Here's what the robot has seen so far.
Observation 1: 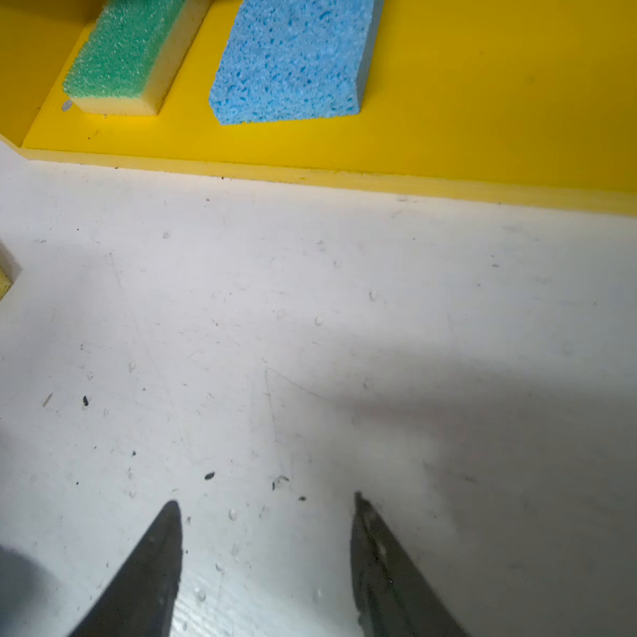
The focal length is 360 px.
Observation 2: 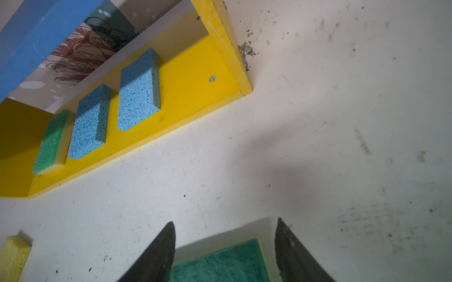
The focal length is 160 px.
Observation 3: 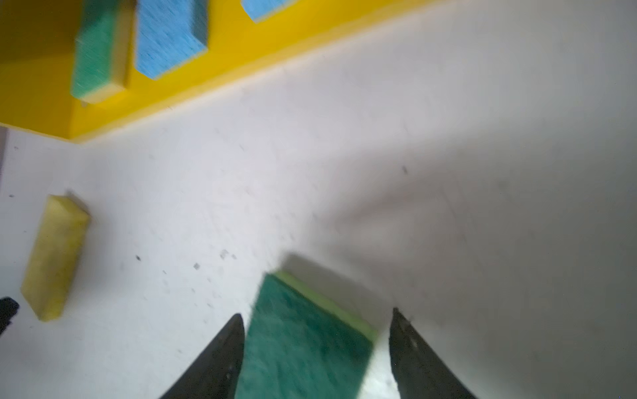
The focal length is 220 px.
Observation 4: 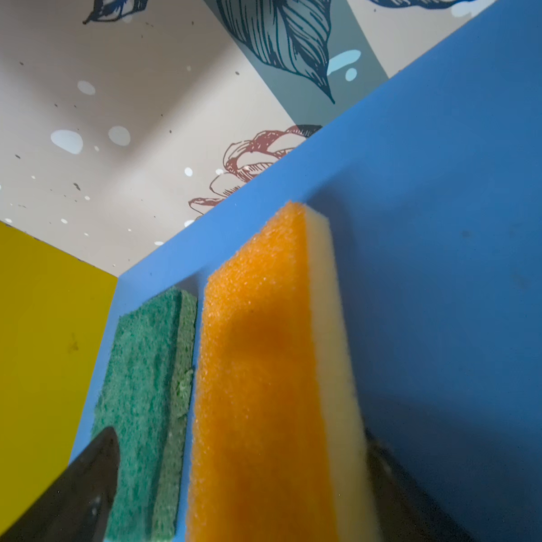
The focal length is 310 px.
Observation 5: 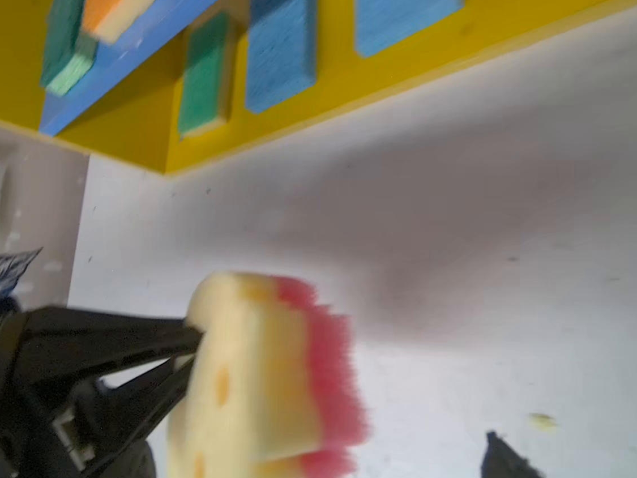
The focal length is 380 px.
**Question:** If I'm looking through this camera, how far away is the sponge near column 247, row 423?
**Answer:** roughly 0.112 meters

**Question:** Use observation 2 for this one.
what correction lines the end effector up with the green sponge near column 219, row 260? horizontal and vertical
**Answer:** left: 0.003 meters, down: 0.069 meters

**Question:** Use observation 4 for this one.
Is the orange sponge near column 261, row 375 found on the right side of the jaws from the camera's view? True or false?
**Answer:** true

